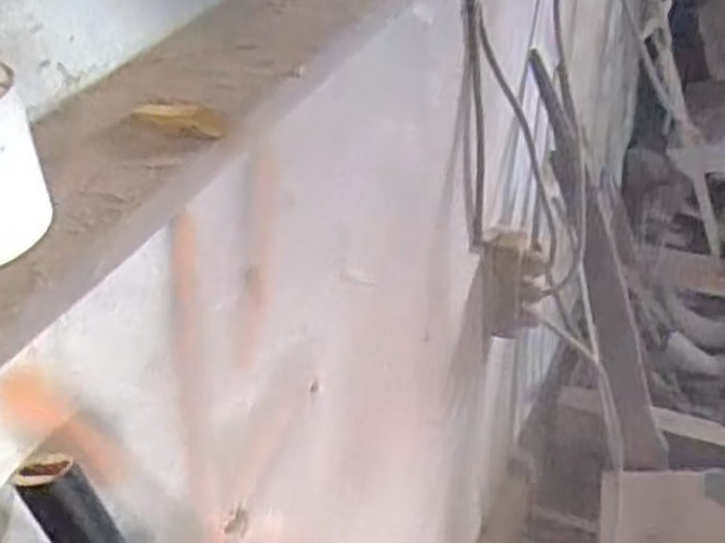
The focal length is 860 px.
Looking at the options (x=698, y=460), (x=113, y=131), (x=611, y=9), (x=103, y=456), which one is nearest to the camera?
(x=113, y=131)

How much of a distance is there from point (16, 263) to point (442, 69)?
2.089ft

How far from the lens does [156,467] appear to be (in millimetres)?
535

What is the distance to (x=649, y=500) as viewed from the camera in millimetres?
1516

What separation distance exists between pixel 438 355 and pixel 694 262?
1.215 meters

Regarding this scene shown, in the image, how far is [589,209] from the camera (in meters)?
1.357

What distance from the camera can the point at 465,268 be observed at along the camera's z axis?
3.537 feet

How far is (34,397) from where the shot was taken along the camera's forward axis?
42.1 centimetres

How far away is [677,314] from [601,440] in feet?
1.673

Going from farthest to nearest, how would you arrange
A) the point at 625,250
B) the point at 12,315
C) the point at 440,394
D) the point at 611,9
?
the point at 625,250
the point at 611,9
the point at 440,394
the point at 12,315

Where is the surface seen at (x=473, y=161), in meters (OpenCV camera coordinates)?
(0.131, -0.131, 1.017)

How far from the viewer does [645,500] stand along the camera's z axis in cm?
151.8

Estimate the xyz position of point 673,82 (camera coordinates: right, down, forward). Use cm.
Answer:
(72.5, -44.3, 203.6)

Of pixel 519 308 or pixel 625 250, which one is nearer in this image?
pixel 519 308

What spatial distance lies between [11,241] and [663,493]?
1432 millimetres

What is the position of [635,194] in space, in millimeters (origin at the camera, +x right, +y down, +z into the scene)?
(665, -189, 2135)

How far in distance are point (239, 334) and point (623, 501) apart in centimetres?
112.1

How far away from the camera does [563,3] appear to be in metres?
1.540

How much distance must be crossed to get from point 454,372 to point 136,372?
2.375 ft

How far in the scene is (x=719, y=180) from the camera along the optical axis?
2.131 meters

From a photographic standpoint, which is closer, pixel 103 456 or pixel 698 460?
pixel 103 456

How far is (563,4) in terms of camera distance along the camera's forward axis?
154.3 cm

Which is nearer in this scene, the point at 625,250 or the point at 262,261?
the point at 262,261
